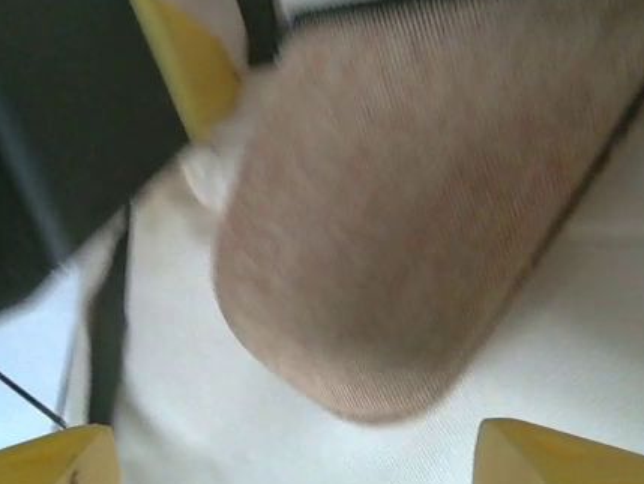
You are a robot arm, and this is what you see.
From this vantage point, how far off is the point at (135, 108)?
Around 11.7 centimetres.
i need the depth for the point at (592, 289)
Around 11.5 centimetres.
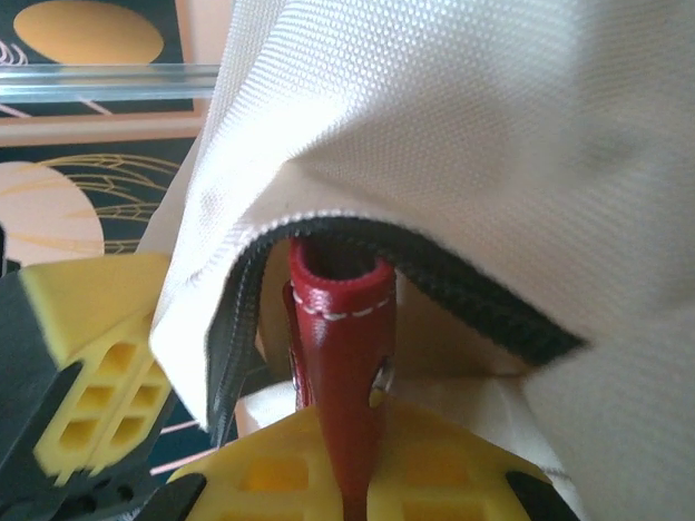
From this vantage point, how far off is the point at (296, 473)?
Around 6.5 centimetres.
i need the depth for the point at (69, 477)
Around 12.1 centimetres.
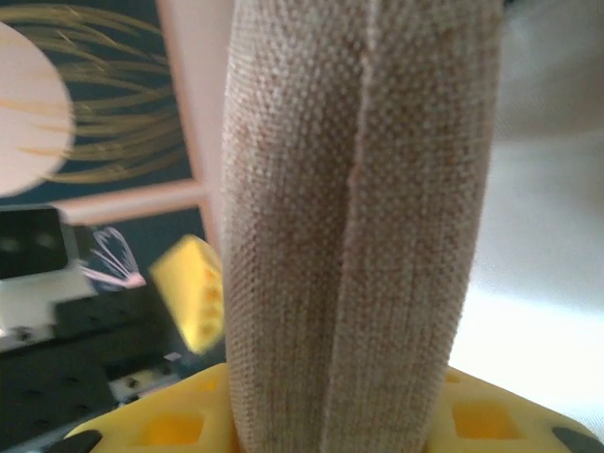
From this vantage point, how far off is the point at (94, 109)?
Around 65.3 centimetres.
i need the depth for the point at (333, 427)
Around 5.9 centimetres.
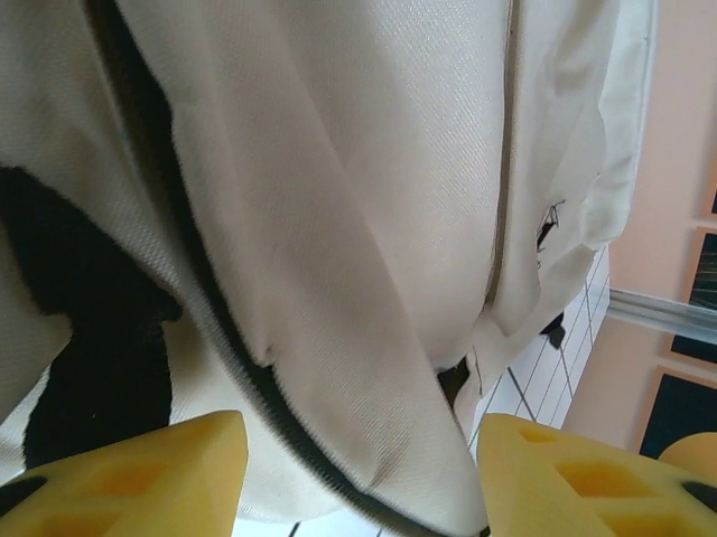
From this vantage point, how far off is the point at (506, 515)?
Around 7.7 centimetres.
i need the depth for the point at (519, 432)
Around 8.0 centimetres.
